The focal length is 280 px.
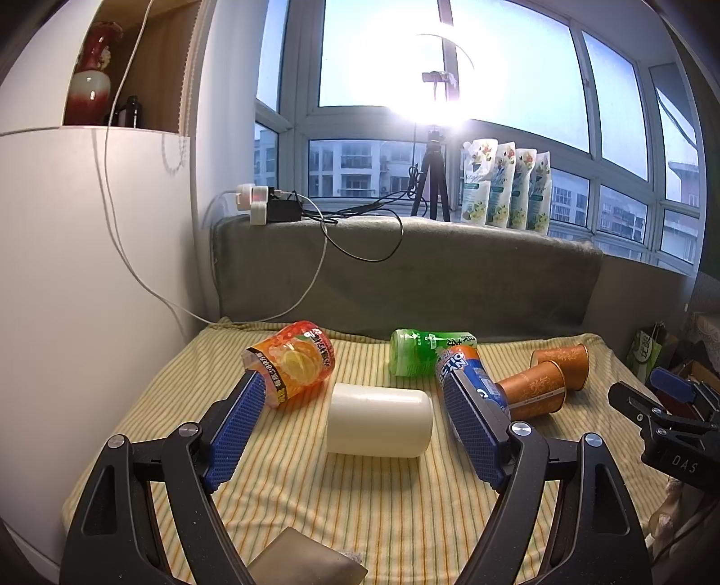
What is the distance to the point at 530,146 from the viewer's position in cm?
102.2

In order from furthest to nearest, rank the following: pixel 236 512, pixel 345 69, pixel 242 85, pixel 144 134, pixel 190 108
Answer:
pixel 345 69, pixel 242 85, pixel 190 108, pixel 144 134, pixel 236 512

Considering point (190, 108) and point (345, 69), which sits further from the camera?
point (345, 69)

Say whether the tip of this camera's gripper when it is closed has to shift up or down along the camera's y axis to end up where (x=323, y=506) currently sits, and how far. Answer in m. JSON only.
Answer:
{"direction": "down", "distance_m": 0.149}

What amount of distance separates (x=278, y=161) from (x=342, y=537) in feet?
4.107

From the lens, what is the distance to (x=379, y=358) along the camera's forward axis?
42.6cm

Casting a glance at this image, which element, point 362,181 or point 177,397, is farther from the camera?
point 362,181

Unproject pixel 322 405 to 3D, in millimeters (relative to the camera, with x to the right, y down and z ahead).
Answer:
(-41, 132, 327)

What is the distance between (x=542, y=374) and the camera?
27.0 centimetres

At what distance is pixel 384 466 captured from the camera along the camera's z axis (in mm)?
241

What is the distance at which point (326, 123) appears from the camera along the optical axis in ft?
3.480

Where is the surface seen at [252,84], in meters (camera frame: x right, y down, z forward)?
(-0.303, -0.636, 0.593)

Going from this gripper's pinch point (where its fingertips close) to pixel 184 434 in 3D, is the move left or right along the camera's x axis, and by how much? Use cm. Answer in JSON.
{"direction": "left", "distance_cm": 5.3}

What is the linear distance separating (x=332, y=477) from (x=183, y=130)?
62.1 centimetres

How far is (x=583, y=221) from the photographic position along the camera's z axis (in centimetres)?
112.1

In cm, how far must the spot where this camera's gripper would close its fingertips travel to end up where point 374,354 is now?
31.0

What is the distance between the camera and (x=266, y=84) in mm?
828

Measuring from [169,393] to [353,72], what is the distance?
1379mm

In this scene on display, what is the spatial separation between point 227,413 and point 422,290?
1.465 feet

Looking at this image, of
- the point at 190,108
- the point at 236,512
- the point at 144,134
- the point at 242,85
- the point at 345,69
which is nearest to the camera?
the point at 236,512

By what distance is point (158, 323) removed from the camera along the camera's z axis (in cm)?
40.0

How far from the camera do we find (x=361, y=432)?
0.228 meters

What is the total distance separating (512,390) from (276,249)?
43.7 cm

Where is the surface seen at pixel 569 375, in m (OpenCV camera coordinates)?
(0.303, 0.108, 0.294)

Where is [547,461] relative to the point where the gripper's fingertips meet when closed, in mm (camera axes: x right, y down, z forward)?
(54, 11, -77)

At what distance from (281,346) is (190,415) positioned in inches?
6.18

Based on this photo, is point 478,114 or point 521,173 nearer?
point 521,173
